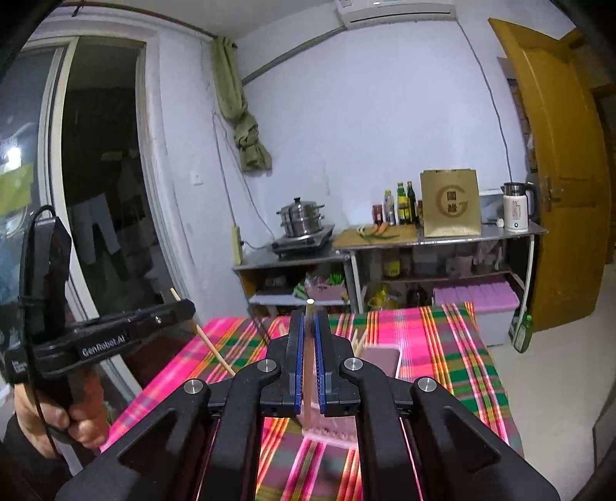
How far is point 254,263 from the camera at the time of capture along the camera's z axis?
1.413m

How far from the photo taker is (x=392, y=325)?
0.543m

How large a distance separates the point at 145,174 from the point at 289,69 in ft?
4.023

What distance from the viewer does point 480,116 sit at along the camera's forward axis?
0.994 m

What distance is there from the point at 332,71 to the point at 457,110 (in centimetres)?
86.7

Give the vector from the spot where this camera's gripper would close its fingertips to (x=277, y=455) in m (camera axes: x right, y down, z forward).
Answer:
(-0.047, 0.271, 0.144)

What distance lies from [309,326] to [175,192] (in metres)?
1.255

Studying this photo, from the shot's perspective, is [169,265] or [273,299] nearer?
[169,265]

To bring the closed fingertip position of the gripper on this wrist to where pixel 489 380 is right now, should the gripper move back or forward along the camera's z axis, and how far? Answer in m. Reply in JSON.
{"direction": "forward", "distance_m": 0.152}

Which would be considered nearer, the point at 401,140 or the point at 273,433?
the point at 273,433

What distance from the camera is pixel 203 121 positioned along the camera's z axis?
1.199 m

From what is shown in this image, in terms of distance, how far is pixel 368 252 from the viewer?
1.443 meters

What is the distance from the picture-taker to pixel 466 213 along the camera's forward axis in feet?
2.968

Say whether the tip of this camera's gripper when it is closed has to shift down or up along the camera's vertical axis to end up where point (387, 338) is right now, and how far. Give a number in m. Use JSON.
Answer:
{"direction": "down", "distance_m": 0.147}

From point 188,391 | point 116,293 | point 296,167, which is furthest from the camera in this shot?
point 116,293

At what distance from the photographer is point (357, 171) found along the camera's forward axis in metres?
1.455

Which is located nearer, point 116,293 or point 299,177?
point 299,177

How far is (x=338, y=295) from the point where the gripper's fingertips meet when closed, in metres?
1.182

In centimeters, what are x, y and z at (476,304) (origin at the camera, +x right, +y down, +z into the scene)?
(93.3, 25.1, 103.6)

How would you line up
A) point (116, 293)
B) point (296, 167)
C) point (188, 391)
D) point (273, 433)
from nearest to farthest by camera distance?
point (188, 391)
point (273, 433)
point (296, 167)
point (116, 293)

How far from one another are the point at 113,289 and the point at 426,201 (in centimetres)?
340.5

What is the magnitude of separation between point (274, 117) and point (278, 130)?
108 millimetres

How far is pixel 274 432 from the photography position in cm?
32.0

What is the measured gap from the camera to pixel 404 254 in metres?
1.397

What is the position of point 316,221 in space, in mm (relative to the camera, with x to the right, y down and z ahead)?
(60, -222, 1394)

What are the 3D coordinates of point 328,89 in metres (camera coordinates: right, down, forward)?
(0.147, -1.147, 1.305)

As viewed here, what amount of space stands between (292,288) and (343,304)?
0.356m
